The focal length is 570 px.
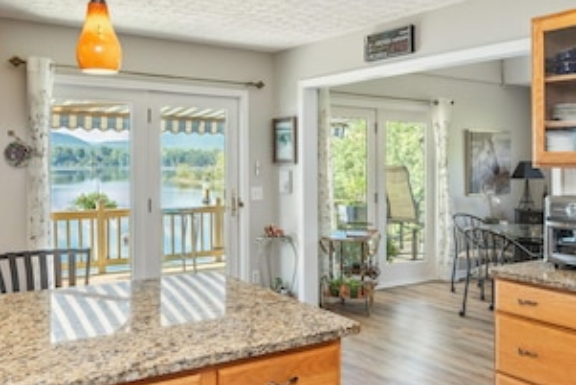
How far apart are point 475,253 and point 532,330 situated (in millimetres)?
4237

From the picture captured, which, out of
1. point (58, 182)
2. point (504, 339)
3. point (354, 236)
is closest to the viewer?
point (504, 339)

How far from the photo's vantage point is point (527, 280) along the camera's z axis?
2.69 meters

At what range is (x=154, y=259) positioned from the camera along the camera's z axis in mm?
4934

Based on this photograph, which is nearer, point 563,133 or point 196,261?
point 563,133

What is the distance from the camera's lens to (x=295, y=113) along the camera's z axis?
5.32 metres

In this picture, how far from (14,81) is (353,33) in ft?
8.71

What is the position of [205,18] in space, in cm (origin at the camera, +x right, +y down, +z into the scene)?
(-61, -130, 419)

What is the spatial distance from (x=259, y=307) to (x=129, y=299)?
501mm

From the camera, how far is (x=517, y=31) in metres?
3.38

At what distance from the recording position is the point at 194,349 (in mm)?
1543

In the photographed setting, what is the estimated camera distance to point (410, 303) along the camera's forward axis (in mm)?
5762

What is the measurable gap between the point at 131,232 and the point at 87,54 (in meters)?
3.15

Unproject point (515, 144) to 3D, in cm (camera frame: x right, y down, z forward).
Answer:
(295, -63, 734)

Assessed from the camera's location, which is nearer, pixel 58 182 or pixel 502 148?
pixel 58 182

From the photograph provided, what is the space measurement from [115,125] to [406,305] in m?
3.27

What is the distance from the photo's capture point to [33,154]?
4.21 meters

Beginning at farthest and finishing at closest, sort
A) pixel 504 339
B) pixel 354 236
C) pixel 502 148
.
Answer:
pixel 502 148
pixel 354 236
pixel 504 339

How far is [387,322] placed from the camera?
5129mm

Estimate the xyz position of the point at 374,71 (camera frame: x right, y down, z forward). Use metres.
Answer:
(0.69, -0.97, 4.53)

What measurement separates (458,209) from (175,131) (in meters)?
3.56

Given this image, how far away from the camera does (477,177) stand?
693cm
